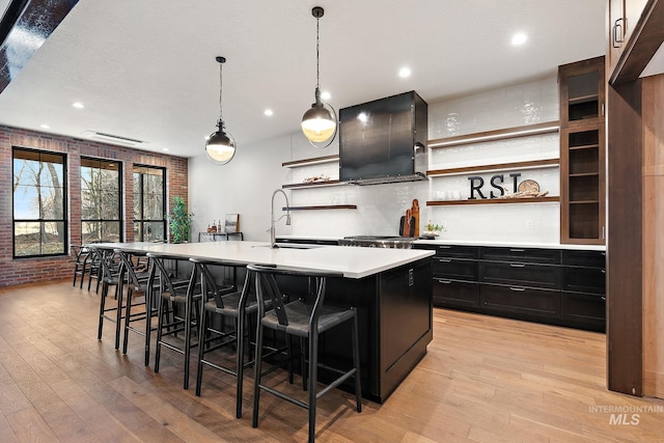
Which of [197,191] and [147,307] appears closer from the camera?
[147,307]

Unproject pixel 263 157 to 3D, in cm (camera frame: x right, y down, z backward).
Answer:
(-151, -141, -705)

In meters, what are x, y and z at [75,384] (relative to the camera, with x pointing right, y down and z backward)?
(-1.83, 1.16, -2.29)

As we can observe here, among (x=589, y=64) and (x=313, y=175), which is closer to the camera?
(x=589, y=64)

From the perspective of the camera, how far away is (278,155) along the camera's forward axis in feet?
22.2

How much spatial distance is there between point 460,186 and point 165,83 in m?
4.20

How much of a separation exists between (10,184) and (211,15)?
19.1 ft

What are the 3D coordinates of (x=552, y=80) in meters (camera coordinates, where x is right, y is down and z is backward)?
(2.72, -1.74, -3.97)

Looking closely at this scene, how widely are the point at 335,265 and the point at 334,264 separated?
5 cm

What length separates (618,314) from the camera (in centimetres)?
210

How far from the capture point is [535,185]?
159 inches

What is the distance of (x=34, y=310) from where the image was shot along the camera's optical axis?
4.20 meters

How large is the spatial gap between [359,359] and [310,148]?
15.7 feet

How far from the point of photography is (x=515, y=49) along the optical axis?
3.34 metres

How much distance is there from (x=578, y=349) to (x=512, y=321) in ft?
2.68

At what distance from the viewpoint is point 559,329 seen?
3.40 meters

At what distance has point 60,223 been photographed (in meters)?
6.50

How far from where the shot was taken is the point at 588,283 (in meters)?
3.31

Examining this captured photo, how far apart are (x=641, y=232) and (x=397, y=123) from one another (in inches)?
118

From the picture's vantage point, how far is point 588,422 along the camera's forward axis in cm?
182

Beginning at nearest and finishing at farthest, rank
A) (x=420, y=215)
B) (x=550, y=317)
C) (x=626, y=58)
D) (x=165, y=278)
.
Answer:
(x=626, y=58) < (x=165, y=278) < (x=550, y=317) < (x=420, y=215)

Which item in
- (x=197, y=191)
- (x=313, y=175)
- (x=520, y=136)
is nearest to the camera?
(x=520, y=136)

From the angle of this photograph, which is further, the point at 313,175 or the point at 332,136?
the point at 313,175
